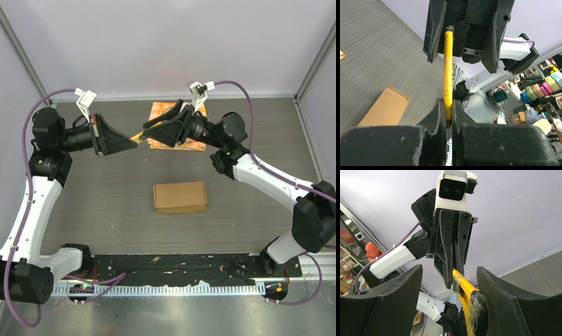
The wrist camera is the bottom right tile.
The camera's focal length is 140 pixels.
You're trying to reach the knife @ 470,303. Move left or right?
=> From what I can see, right.
